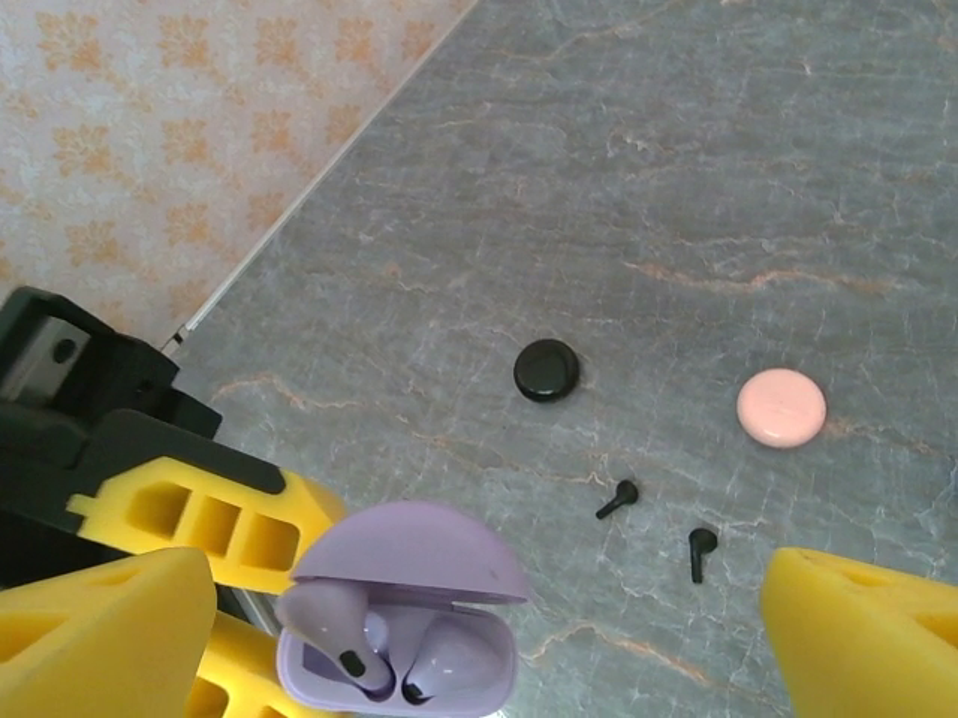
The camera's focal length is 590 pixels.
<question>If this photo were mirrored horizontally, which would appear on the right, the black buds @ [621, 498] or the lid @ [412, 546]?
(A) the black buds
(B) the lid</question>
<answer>(B) the lid</answer>
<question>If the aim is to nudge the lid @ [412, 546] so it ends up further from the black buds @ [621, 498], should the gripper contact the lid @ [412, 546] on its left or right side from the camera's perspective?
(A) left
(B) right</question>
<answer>(B) right</answer>
